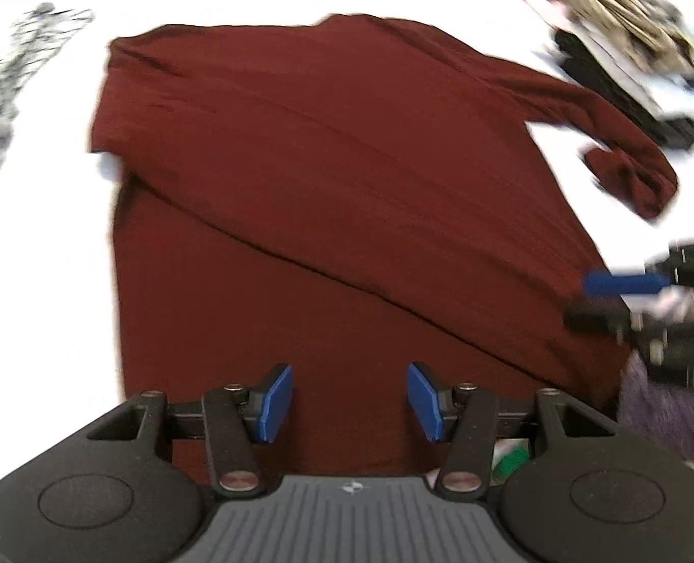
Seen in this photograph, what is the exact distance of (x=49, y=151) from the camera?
0.240 m

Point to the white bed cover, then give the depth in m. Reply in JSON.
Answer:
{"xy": [46, 257], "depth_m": 0.201}

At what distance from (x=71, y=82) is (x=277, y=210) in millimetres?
313

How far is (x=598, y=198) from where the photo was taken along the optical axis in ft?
1.001

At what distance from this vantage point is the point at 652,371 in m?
0.130

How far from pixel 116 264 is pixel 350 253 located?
145 millimetres

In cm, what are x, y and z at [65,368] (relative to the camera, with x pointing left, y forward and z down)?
(16.8, 17.5, 5.2)

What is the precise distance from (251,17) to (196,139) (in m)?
0.258

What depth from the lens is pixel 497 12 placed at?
51.2 centimetres

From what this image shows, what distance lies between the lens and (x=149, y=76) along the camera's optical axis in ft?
0.885

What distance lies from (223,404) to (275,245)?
142mm

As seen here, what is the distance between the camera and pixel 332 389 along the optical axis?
191 mm

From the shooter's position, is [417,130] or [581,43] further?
[581,43]

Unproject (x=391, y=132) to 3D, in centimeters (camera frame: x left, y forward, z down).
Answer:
(-3.5, 28.5, -11.9)

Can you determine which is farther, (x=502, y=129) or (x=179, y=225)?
(x=502, y=129)

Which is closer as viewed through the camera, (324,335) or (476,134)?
(324,335)

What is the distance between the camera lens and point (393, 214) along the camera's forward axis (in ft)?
0.811

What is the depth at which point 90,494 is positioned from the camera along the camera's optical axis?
0.149ft
